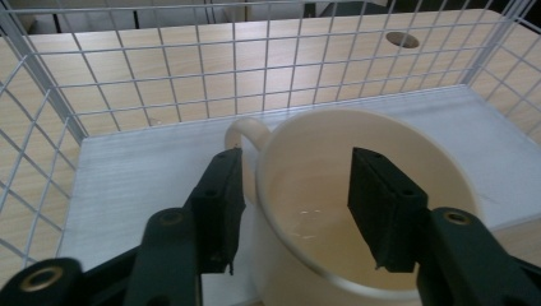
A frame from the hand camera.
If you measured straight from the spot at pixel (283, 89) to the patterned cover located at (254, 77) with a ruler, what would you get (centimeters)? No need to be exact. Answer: Not in this picture
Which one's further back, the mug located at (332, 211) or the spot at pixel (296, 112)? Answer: spot at pixel (296, 112)
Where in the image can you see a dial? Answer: Not found
